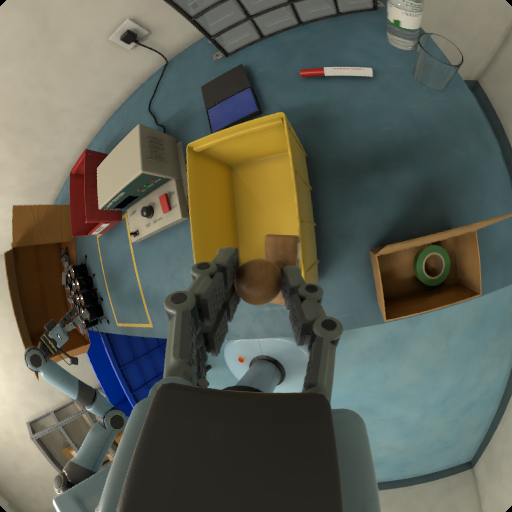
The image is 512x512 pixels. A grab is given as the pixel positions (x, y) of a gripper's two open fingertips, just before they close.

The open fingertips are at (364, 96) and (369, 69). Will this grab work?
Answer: No

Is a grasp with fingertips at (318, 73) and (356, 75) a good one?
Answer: No

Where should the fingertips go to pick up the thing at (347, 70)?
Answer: [[332, 87], [342, 62]]

